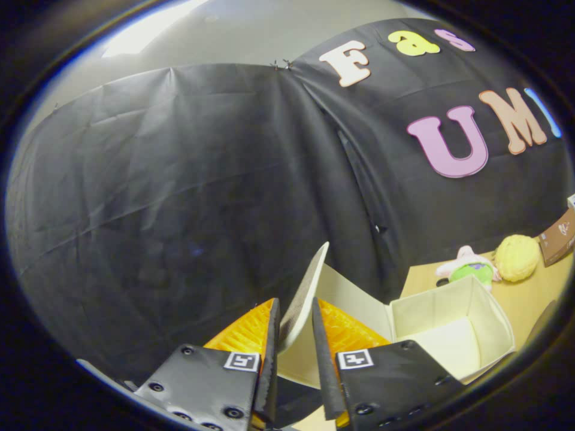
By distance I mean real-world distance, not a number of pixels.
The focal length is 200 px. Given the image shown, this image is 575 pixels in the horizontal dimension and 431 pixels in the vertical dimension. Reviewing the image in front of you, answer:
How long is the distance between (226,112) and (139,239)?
22.66 inches

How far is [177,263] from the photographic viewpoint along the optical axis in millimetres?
449

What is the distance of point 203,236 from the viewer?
1.666 ft

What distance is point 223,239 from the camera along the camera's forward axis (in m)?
0.539

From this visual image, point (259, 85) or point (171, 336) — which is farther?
point (259, 85)

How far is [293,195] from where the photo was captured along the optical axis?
714mm

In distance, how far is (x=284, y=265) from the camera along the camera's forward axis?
2.067 feet

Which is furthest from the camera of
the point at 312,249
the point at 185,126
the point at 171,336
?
the point at 312,249

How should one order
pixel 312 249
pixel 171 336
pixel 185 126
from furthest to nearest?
pixel 312 249
pixel 185 126
pixel 171 336

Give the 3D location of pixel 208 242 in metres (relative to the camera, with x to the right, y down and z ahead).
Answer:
(-0.220, 0.085, 0.511)

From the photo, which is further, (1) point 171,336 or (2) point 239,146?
(2) point 239,146

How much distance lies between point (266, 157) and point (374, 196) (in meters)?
0.534

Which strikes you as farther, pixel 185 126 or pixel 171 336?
pixel 185 126

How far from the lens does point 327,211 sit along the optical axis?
817 millimetres

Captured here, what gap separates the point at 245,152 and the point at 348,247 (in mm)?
610

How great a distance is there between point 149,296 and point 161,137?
527 millimetres

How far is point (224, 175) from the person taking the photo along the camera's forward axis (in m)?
0.582

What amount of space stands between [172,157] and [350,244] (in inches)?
30.77

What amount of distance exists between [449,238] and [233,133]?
39.84 inches

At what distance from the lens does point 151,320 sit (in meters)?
0.358

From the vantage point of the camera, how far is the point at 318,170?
0.823 metres

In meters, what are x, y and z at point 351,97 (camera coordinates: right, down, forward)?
(0.318, -0.706, 0.798)

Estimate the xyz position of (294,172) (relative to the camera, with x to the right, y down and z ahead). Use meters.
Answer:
(0.025, -0.188, 0.736)
